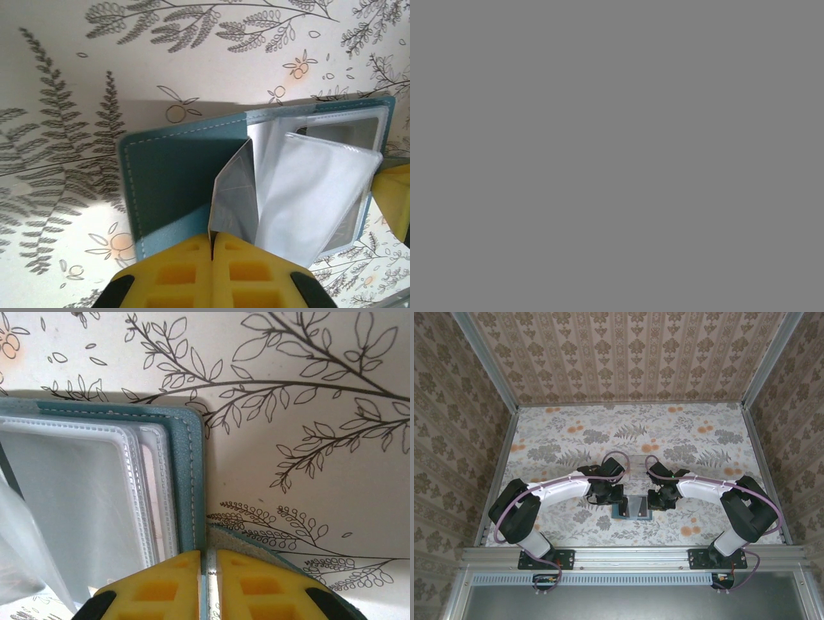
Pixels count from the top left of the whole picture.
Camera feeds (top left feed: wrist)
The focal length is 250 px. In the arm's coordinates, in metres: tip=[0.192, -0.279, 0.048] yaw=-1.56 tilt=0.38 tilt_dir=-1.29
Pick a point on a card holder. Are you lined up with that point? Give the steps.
Card holder: at (173, 179)
Going straight down, the gripper lands at: (191, 212)
Error right in the picture ≈ -0.007 m
Error up in the picture ≈ 0.017 m
Picture right, in the arm's axes = (cos(yaw), sin(yaw)) = (cos(-1.56), sin(-1.56)) = (0.011, -1.000)
Picture up, in the arm's axes = (-sin(yaw), cos(yaw)) = (1.000, 0.011)
Move = error right × picture right + error up × picture up = -0.007 × (0.011, -1.000) + 0.017 × (1.000, 0.011) = (0.017, 0.007) m
Goal = tip + move = (0.192, -0.279) + (0.017, 0.007) = (0.209, -0.272) m
Length of the move = √(0.017² + 0.007²) = 0.018 m
Lined up (within 0.02 m)? 0.018 < 0.02, so yes
